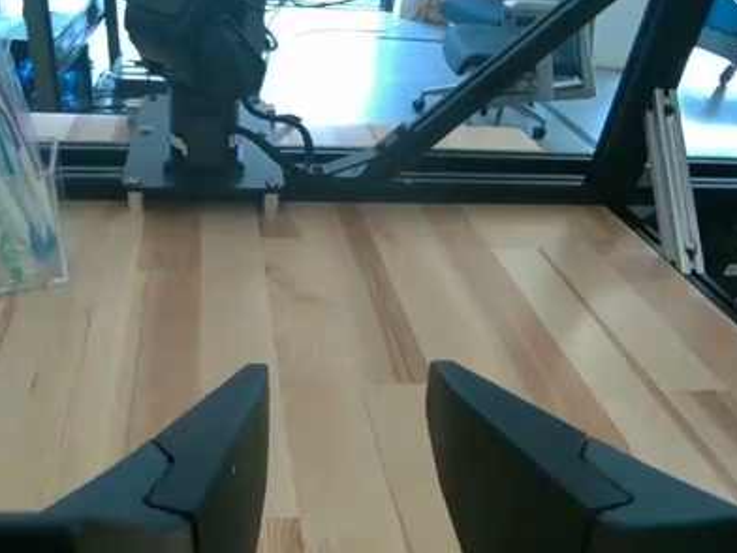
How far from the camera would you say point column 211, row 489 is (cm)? about 6.1 centimetres
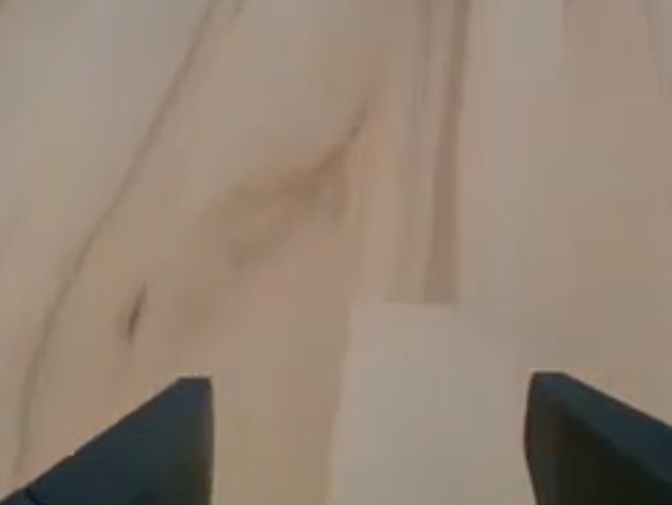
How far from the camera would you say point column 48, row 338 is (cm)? about 18.2 centimetres
